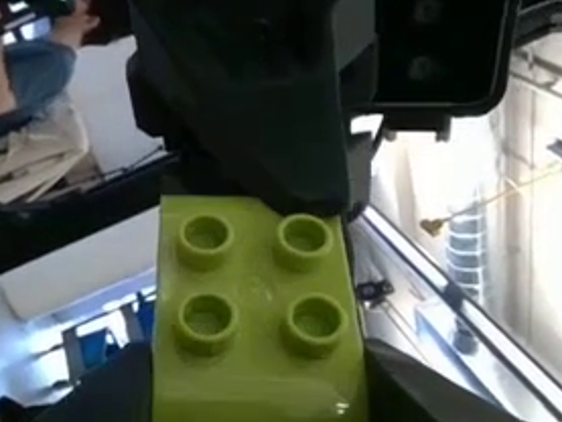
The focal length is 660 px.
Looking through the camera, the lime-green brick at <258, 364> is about 9.3 cm away.
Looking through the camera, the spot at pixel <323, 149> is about 13.0 cm away.
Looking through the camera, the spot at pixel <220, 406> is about 8.8 cm away.
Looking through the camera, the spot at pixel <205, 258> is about 10.1 cm away.
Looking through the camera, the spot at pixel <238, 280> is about 10.3 cm away.
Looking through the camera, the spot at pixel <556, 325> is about 356.0 cm away.
